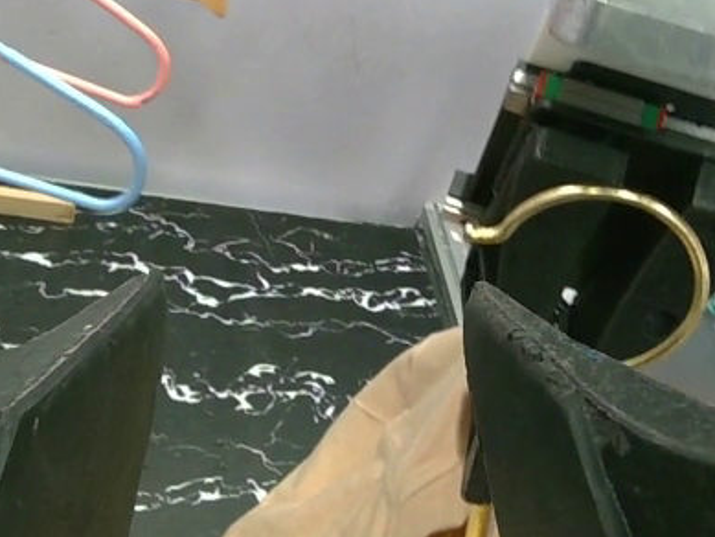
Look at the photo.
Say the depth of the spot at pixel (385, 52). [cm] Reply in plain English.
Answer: Relative to the camera, the spot at pixel (385, 52) sits at a depth of 70.9 cm.
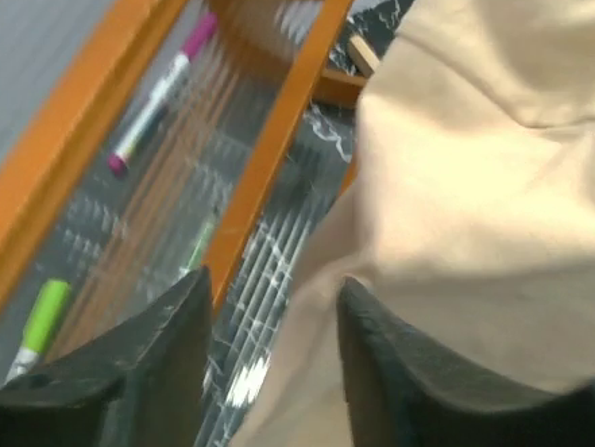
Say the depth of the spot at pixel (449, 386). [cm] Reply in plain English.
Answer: Relative to the camera, the spot at pixel (449, 386) sits at a depth of 7.4 cm.
